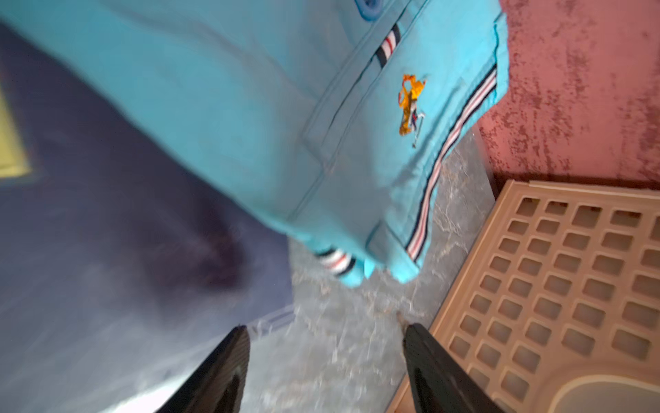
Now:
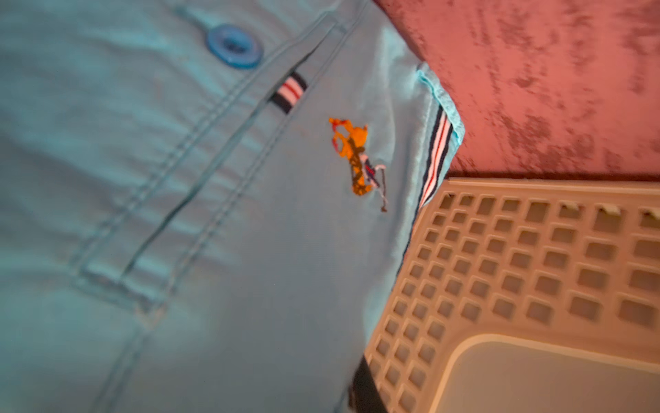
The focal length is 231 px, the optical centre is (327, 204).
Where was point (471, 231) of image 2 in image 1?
[567, 245]
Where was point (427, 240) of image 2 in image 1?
[502, 248]
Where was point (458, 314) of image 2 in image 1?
[558, 343]
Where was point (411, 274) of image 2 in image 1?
[483, 286]
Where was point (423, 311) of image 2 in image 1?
[505, 333]
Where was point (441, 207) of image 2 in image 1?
[519, 212]
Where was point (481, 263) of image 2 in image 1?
[585, 284]
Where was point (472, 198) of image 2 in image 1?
[566, 206]
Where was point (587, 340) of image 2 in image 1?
out of view
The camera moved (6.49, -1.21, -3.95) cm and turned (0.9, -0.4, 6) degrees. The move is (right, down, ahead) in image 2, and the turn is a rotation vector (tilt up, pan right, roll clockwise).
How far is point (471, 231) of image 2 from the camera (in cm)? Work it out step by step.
Same point in image 1: (567, 245)
Lens distortion: small
Without the rotation = (567, 245) rotated by (-0.9, 0.4, -6) degrees = (574, 223)
Disparity in x = 574 − 471 = 103 px
Pixels from centre = 574 − 327 = 247 px
Depth = (focal length × move right − pixels from centre × move ahead) ÷ disparity = (231 × 6.49 − 247 × (-3.95)) ÷ 103 = (1499.19 − (-975.65)) ÷ 103 = 2474.84 ÷ 103 = 24.0 cm
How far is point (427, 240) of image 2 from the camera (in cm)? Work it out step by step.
Same point in image 1: (502, 248)
Lens distortion: small
Without the rotation = (502, 248) rotated by (-0.9, 0.4, -6) degrees = (509, 233)
Disparity in x = 509 − 427 = 82 px
Pixels from centre = 509 − 327 = 182 px
Depth = (focal length × move right − pixels from centre × move ahead) ÷ disparity = (231 × 6.49 − 182 × (-3.95)) ÷ 82 = (1499.19 − (-718.9)) ÷ 82 = 2218.09 ÷ 82 = 27.0 cm
